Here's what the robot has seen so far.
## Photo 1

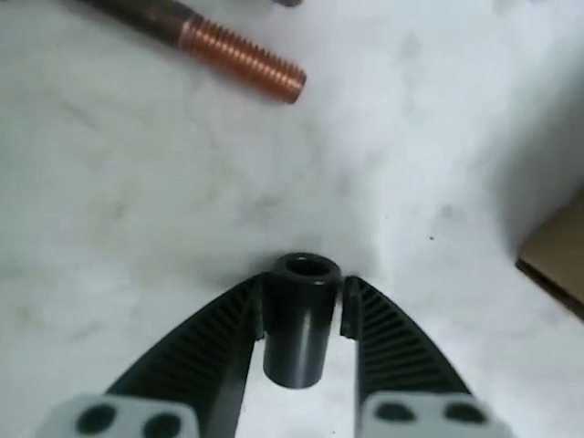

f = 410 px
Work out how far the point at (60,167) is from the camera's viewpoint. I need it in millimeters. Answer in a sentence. In this image, the depth of the point at (60,167) is roughly 121mm.
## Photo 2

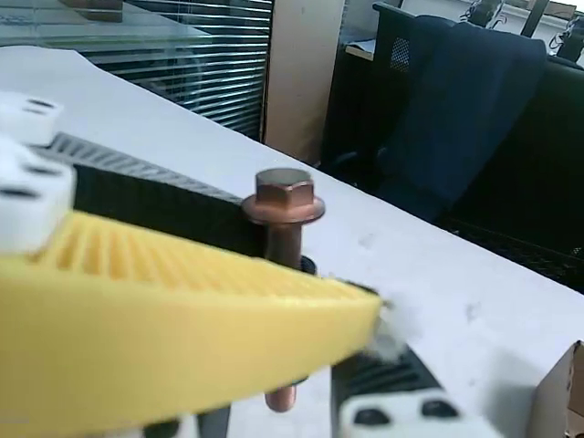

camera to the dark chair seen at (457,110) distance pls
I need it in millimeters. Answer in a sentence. From where the picture was taken, the dark chair seen at (457,110) is about 478mm away.
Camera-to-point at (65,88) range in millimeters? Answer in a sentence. Relative to the camera, the point at (65,88) sits at a depth of 547mm.
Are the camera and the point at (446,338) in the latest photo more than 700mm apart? No.
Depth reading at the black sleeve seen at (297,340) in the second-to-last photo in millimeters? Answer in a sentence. The image puts the black sleeve seen at (297,340) in the second-to-last photo at a depth of 121mm.
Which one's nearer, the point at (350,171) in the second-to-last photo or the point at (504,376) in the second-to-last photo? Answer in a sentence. When the point at (350,171) in the second-to-last photo and the point at (504,376) in the second-to-last photo are compared by distance to the camera, the closer is the point at (350,171) in the second-to-last photo.
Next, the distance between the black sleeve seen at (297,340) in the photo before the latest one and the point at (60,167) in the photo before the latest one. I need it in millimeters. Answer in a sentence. In the real scene, the black sleeve seen at (297,340) in the photo before the latest one and the point at (60,167) in the photo before the latest one are separated by 86mm, point to point.
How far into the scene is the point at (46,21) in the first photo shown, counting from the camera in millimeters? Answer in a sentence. Looking through the camera, the point at (46,21) in the first photo shown is about 108mm away.
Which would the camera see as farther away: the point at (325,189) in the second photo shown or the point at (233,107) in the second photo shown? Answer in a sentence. From the camera's viewpoint, the farther of the point at (325,189) in the second photo shown and the point at (233,107) in the second photo shown is the point at (233,107) in the second photo shown.
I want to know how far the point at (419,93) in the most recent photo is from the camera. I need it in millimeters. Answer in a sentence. The estimated depth of the point at (419,93) in the most recent photo from the camera is 496mm.
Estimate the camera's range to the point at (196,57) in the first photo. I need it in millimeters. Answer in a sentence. The depth of the point at (196,57) in the first photo is 110mm.
